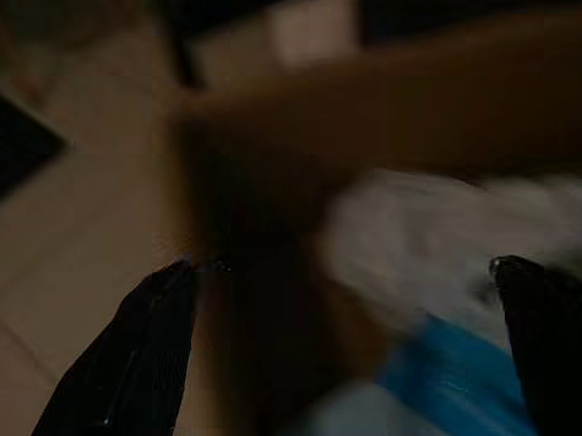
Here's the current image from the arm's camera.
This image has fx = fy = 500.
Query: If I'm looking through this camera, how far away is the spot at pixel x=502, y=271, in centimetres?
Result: 10.7
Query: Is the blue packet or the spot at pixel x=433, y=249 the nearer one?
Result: blue packet
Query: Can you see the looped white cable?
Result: Nope.
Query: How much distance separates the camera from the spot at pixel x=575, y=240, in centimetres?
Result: 34.1
